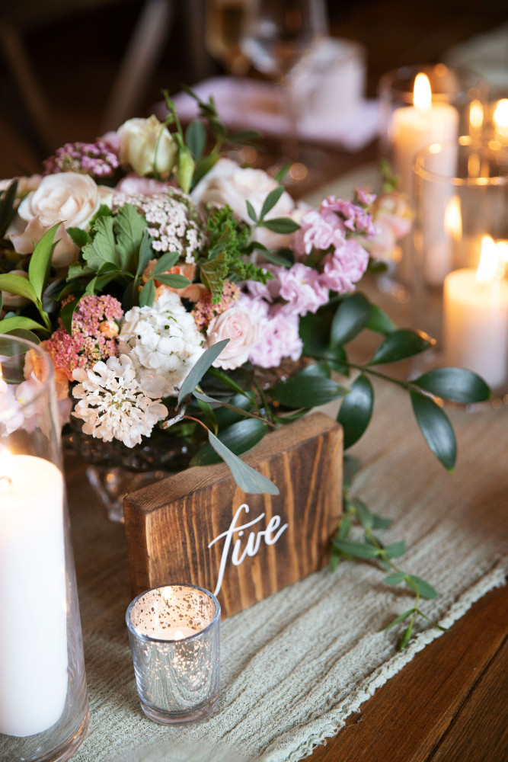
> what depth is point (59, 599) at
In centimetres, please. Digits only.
62.0
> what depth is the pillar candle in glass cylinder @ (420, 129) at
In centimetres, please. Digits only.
103.5
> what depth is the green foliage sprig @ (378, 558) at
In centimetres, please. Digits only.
74.9
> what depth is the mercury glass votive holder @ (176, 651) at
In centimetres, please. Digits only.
63.3
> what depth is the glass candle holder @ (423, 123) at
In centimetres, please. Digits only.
103.4
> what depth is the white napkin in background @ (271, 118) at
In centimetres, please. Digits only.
129.2
